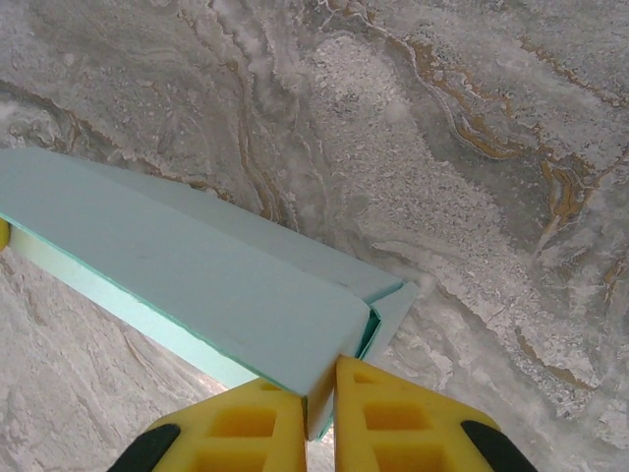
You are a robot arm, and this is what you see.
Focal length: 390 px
Q: is the camera less than 27 cm away from the spot at (470, 117)
(A) No
(B) Yes
A: B
Q: Verify: the spot at (604, 442) has smaller depth from the camera than the spot at (388, 394).
(A) Yes
(B) No
A: B
Q: How far would I have to move to get from the spot at (470, 117) to the spot at (604, 442) in a straight line?
(A) 16.3 cm
(B) 33.7 cm
A: A
Q: Would the spot at (62, 447) be more than 20 cm from the camera in this shot?
(A) No
(B) Yes
A: B
